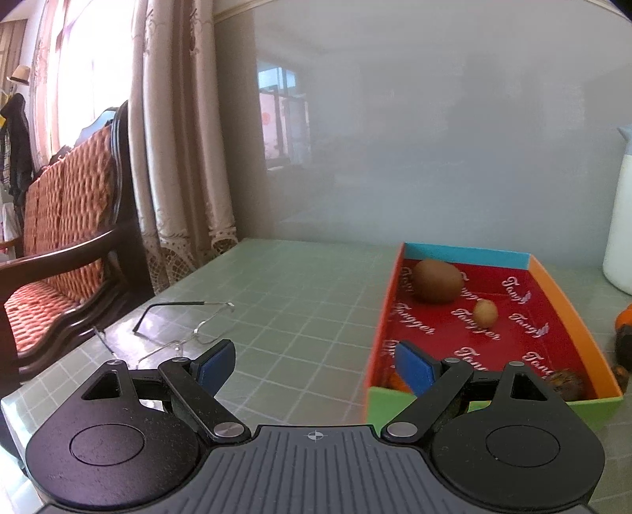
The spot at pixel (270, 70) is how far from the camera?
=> Around 479 mm.
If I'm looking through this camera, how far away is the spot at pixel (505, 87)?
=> Estimated at 334 mm.
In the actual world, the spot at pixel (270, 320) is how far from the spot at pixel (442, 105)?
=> Straight line: 420 mm.
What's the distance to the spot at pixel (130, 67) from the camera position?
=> Around 411 mm.
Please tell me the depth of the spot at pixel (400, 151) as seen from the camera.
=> Somewhere near 455 mm.
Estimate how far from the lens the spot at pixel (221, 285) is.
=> About 397 mm from the camera.
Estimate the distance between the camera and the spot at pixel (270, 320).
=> The camera is 310 mm from the spot at pixel (270, 320).
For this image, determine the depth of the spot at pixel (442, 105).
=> 394 mm.
